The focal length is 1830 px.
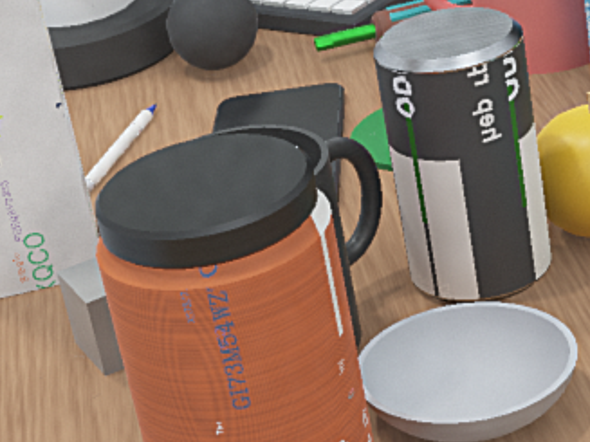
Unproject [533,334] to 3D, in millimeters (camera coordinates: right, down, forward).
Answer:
(100, 48, 774)

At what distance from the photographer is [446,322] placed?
0.79 meters

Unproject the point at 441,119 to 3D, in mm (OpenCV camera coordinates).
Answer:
(63, -44, 792)

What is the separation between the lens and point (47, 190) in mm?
902

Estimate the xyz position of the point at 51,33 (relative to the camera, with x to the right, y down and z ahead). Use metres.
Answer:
(-0.155, -0.120, 1.159)

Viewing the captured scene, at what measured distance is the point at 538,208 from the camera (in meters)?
0.83

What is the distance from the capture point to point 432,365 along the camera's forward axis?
0.78m

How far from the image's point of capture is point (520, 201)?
0.82 metres

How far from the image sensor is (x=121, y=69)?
1.16 m

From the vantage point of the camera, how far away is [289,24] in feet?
3.86

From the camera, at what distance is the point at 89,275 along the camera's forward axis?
0.84 meters

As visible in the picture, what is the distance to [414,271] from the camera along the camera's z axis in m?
0.85
